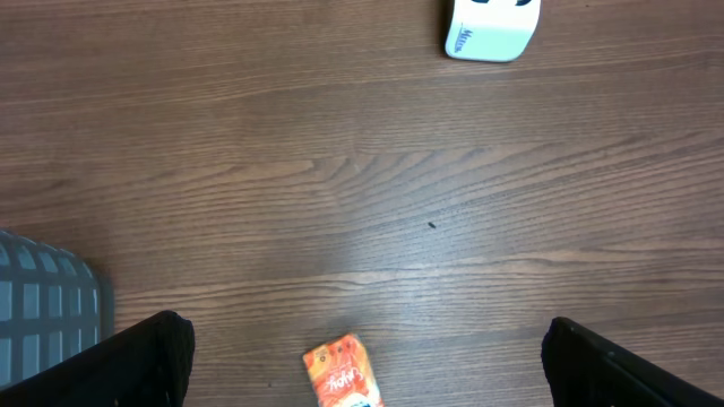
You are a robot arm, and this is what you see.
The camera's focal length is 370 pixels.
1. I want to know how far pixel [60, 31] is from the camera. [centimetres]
It's about 42.8 centimetres away.
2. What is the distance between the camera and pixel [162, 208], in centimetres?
I'd estimate 37.9 centimetres.
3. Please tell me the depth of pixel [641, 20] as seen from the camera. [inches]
Depth: 17.8 inches.
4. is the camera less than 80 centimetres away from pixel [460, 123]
yes
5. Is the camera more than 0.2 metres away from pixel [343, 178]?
yes
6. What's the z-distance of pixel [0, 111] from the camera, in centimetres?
Pixel [0, 111] sits about 40.1 centimetres away.
